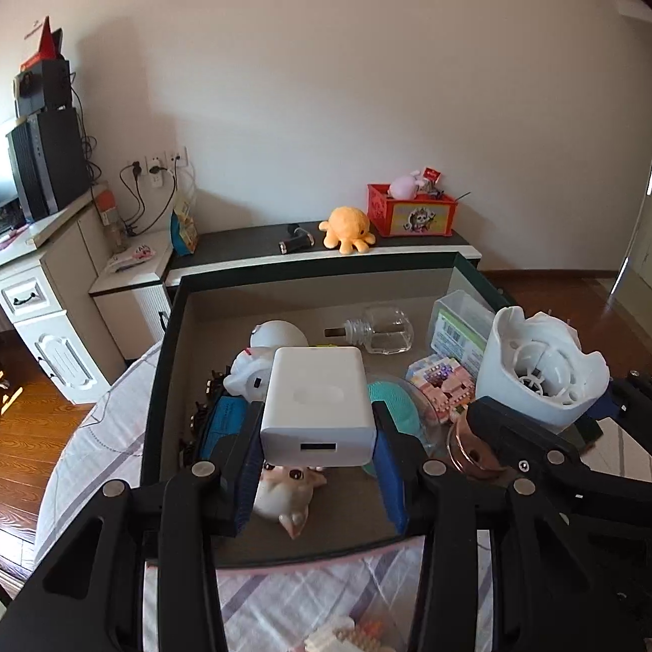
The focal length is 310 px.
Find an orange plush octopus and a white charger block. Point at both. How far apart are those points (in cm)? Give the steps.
Orange plush octopus: at (347, 228), depth: about 102.1 cm
White charger block: at (317, 406), depth: about 10.5 cm
Offset in the image plane: about 39.1 cm
Depth offset = 102.1 - 10.5 = 91.6 cm
Straight-line distance = sqrt(offset in the image plane^2 + depth offset^2) = sqrt(39.1^2 + 91.6^2) = 99.6 cm
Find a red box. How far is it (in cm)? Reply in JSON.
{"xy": [410, 211], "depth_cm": 109.7}
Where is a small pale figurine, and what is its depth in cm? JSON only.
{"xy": [285, 494], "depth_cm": 14.3}
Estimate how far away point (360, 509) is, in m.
0.165
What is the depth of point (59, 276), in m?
0.697
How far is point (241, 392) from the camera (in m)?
0.193
